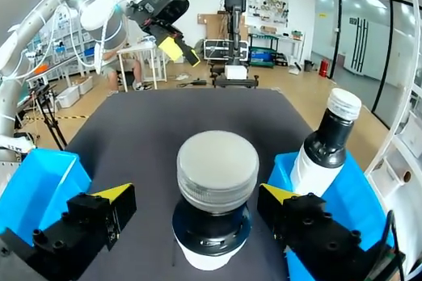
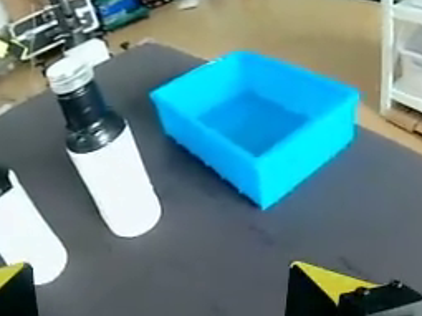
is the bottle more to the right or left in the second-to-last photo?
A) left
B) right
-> B
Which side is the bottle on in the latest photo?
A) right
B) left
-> B
